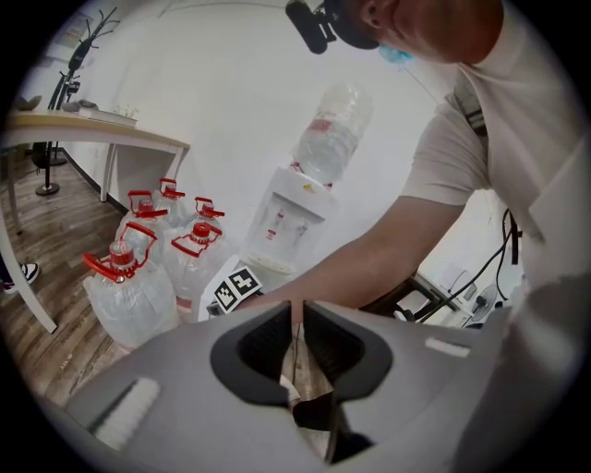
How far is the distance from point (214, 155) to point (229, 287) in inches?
31.92

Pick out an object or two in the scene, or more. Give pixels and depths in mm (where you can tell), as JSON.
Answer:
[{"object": "white water dispenser", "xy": [296, 208]}, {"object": "upturned bottle", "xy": [331, 139], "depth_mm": 501}]

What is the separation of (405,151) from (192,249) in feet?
4.452

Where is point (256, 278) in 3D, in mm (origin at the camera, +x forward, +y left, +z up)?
(321, 101, -101)

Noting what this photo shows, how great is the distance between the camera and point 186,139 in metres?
0.631

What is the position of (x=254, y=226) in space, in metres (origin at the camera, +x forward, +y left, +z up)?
(0.573, 0.185, 0.041)

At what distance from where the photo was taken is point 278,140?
0.707 m

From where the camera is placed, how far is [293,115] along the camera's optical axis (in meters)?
0.666

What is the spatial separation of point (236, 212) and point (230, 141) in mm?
427

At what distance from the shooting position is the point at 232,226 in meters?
0.828

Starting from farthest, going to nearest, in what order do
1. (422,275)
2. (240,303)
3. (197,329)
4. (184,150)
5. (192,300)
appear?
1. (422,275)
2. (184,150)
3. (192,300)
4. (240,303)
5. (197,329)

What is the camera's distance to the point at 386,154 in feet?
2.522

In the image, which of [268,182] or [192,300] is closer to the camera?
[192,300]

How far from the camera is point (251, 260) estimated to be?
60.3 centimetres

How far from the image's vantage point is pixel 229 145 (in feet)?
2.252

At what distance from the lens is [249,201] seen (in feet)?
2.615

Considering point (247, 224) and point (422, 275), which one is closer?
point (247, 224)

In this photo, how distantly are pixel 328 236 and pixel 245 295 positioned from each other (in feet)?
2.429
